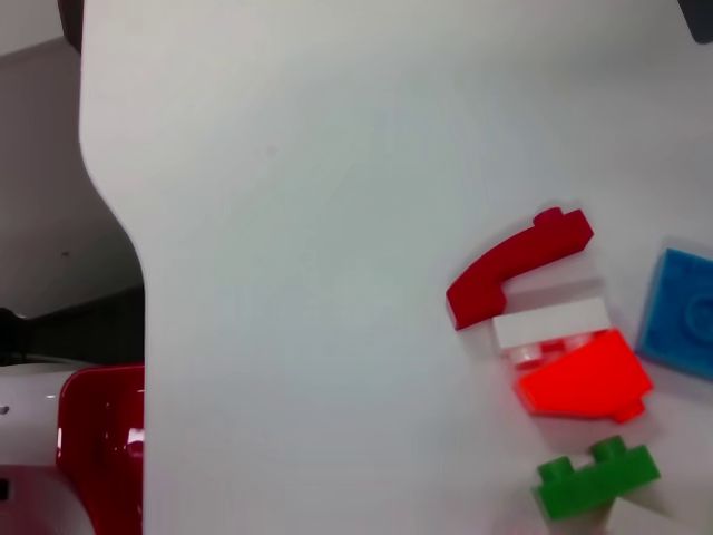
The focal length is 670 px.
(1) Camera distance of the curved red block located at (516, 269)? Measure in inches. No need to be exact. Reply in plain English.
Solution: From the lens, the curved red block located at (516, 269) is about 8 inches away.
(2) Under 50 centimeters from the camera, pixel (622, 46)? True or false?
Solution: True
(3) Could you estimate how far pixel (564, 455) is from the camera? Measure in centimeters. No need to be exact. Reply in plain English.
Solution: Measured from the camera, pixel (564, 455) is 20 centimeters away.
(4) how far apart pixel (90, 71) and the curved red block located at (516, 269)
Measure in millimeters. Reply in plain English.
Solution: As the crow flies, pixel (90, 71) to the curved red block located at (516, 269) is 170 millimeters.
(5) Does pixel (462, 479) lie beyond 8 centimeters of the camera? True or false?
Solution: True
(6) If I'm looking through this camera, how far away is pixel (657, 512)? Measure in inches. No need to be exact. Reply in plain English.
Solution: Pixel (657, 512) is at a depth of 7 inches.
